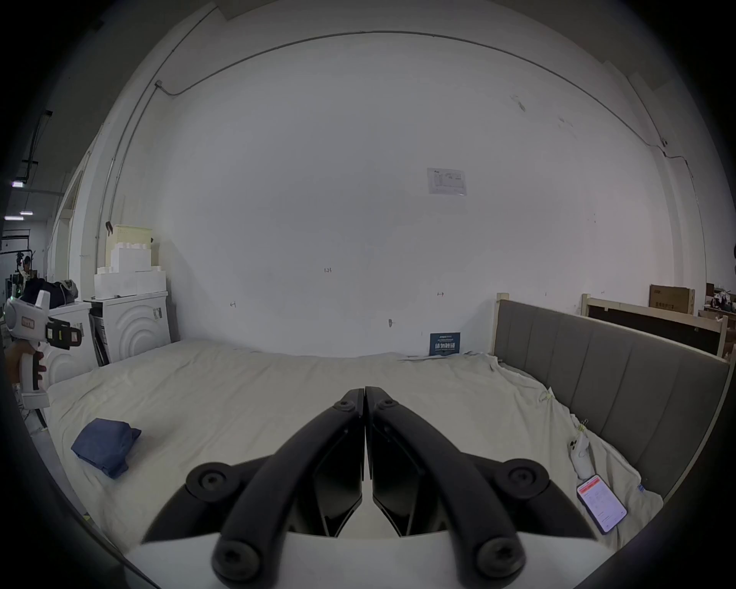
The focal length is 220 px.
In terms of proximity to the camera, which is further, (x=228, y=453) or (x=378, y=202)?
(x=378, y=202)

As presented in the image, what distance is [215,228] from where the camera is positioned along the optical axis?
1.177 m

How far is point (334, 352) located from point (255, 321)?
51.9 cm

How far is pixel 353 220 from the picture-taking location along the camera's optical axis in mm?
1124

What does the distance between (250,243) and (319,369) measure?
2.765 feet

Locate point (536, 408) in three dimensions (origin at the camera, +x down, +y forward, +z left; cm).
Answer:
(35.1, 48.0, -52.0)

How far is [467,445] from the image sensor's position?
42.4 cm

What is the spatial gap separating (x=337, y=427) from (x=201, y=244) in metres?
1.656

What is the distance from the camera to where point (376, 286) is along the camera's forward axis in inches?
45.14

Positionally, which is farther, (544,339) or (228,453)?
(544,339)

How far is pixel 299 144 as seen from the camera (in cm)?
109.7

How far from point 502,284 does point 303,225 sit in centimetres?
117.9

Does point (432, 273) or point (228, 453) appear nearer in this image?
point (228, 453)

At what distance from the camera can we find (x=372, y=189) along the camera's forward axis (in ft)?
3.614

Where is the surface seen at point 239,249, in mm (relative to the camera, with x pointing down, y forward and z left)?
(-279, 1177, 794)

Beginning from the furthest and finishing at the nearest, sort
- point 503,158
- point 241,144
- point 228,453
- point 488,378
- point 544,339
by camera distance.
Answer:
point 241,144 > point 503,158 > point 488,378 > point 544,339 > point 228,453

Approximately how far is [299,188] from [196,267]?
0.910 m

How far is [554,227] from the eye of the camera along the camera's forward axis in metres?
1.033

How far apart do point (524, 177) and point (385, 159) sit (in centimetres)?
90.2

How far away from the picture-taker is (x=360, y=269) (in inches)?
45.05

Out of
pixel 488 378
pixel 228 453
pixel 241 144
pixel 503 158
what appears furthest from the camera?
pixel 241 144

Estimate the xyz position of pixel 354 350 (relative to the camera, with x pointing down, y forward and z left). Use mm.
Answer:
(307, 1179, 78)

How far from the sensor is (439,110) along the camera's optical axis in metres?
1.015
